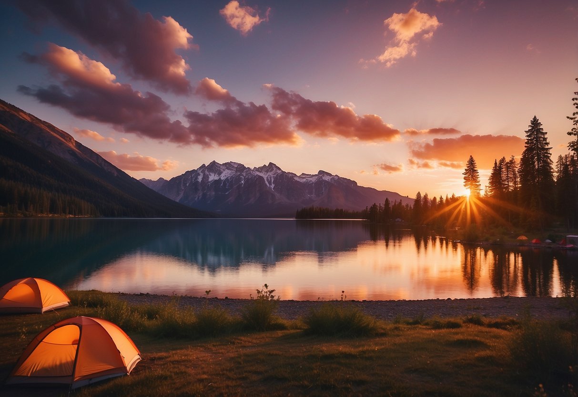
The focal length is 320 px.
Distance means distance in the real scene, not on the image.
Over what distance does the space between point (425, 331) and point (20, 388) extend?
15.4 meters

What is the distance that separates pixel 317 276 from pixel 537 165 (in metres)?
63.0

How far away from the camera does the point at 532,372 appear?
843 cm

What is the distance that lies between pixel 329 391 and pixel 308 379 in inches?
32.3

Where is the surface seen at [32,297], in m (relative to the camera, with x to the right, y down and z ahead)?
(-15.54, 5.95, 19.06)

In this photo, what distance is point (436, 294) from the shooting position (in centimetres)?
3078

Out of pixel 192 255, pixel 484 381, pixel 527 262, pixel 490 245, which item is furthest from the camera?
pixel 490 245

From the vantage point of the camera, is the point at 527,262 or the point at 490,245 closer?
the point at 527,262

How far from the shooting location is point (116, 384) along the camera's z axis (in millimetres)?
9203

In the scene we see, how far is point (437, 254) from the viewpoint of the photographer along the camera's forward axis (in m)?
60.1

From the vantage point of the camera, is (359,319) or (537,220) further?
(537,220)

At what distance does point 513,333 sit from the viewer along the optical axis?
1118 cm

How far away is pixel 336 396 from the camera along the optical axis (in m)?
8.02

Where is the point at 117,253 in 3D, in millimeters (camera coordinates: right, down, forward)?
(-31563, 10127, 57969)

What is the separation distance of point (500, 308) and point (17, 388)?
26577 mm

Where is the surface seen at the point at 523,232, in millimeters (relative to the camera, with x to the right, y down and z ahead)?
(57624, 8374, 77438)

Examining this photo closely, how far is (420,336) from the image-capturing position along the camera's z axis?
43.9 ft

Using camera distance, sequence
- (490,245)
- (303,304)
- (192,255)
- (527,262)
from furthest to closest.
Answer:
(490,245) > (192,255) > (527,262) > (303,304)

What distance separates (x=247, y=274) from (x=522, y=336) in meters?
35.1

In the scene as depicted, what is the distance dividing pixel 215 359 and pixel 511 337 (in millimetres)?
9590

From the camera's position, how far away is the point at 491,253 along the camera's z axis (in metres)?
59.9

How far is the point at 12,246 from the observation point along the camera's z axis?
57625 mm

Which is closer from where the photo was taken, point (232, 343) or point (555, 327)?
point (555, 327)
